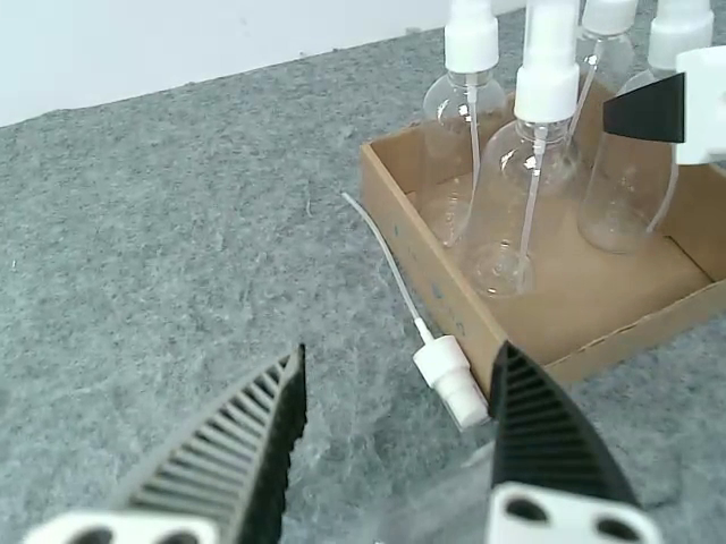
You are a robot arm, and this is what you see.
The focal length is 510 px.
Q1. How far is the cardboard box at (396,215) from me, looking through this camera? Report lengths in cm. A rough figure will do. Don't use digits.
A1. twenty-four centimetres

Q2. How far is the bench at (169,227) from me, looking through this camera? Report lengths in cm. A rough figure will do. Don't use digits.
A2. twenty-seven centimetres

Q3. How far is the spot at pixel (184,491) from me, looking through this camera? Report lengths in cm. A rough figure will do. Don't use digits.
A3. eight centimetres

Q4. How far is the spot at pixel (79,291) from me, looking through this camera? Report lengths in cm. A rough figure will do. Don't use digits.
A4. twenty-five centimetres

